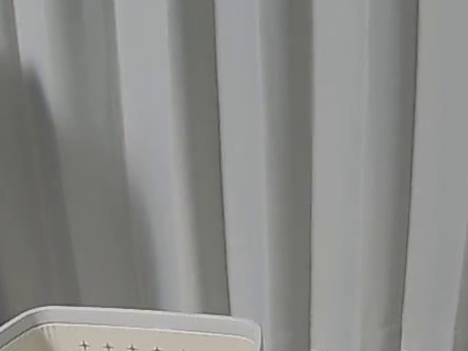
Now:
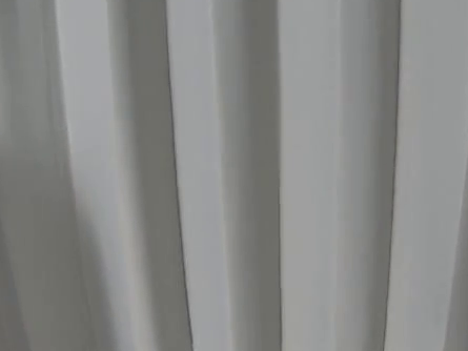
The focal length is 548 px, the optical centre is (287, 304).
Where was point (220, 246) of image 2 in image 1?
[261, 222]
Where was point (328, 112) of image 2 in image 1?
[357, 106]
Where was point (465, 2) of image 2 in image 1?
out of view
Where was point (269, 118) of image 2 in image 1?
[305, 111]
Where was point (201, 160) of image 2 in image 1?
[245, 146]
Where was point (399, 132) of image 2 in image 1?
[417, 125]
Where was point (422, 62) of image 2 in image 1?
[437, 64]
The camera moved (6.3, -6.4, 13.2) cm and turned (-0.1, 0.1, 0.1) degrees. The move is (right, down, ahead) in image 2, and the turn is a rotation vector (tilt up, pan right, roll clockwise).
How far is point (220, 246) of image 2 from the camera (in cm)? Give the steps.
Same point in image 1: (261, 222)
Lens distortion: small
Without the rotation = (261, 222) rotated by (0.1, -0.1, -0.1) degrees = (260, 221)
Parallax in x = 260 - 220 = 40 px
Pixels from centre = 260 - 287 = -27 px
Depth = (focal length × move right - pixels from centre × move ahead) / parallax = (548 × 6.3 - (-27) × 13.2) / 40 = (3452.4 - (-356.4)) / 40 = 3808.8 / 40 = 95.2 cm
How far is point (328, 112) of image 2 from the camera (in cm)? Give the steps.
Same point in image 1: (357, 106)
Lens distortion: too large to triangulate
Depth by eye ≈ 87.3 cm
